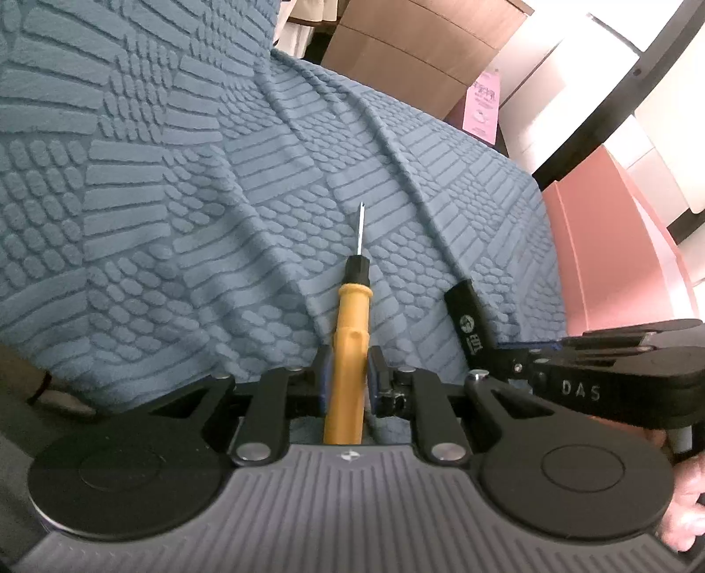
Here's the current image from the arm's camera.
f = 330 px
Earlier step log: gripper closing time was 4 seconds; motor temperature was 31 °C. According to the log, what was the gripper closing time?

4 seconds

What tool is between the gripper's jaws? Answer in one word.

Screwdriver

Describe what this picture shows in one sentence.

A black gripper is around a yellow-handled screwdriver over a blue textured fabric, with a pink object and another black gripper on the right.

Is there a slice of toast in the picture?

No, there is no toast in view.

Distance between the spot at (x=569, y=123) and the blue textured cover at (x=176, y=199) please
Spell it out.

one hundred fifteen centimetres

